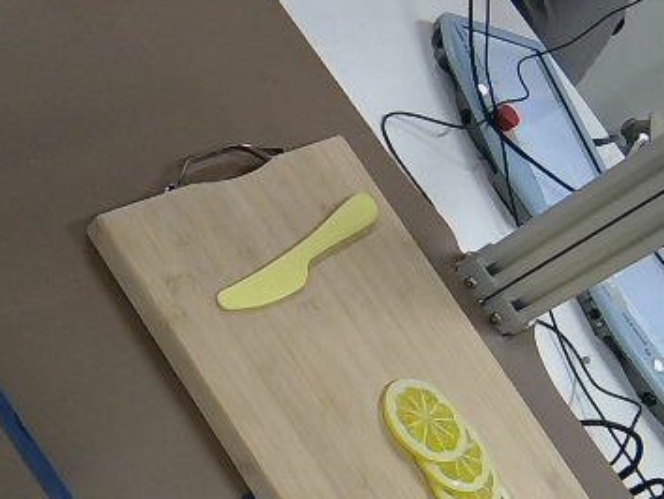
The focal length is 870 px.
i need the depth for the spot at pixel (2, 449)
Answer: 373 mm.
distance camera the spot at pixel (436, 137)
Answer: 975 mm.
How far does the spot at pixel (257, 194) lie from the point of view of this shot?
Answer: 545 mm.
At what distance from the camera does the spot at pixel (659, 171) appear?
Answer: 564 mm.
